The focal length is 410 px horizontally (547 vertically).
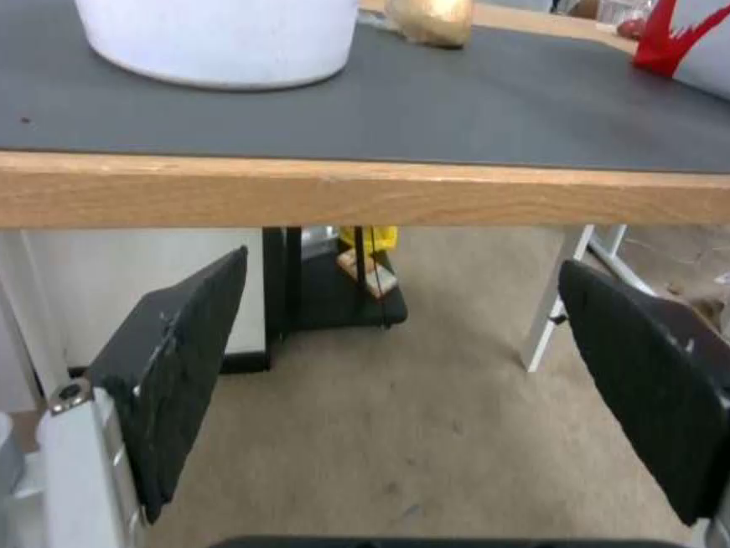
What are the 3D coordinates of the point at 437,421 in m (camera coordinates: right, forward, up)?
(0.195, 1.084, -0.293)

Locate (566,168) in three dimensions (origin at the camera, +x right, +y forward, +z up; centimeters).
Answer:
(12.2, 24.5, 4.8)

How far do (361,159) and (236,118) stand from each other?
0.07 metres

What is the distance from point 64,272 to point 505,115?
38.21 inches

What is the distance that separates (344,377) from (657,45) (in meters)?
0.89

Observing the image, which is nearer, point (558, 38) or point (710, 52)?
point (710, 52)

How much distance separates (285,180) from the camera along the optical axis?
197 mm

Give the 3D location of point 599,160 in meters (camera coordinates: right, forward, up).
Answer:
(0.151, 0.259, 0.055)

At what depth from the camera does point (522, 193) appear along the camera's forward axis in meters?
0.23

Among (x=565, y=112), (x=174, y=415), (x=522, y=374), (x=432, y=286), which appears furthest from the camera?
(x=432, y=286)

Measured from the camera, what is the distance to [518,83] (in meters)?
0.37

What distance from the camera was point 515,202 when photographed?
0.23 meters

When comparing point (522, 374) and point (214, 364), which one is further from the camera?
point (522, 374)

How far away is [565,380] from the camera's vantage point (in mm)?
1248

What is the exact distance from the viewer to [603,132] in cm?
30.2

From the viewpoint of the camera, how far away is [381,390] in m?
1.14

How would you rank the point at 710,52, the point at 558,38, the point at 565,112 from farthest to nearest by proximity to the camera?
the point at 558,38
the point at 710,52
the point at 565,112

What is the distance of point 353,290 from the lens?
4.359ft

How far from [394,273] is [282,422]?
0.56m

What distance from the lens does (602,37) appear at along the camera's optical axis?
0.70 metres

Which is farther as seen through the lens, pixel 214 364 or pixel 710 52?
pixel 710 52

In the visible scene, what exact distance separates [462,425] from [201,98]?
0.99 metres

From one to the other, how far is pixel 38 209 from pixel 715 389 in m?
0.23
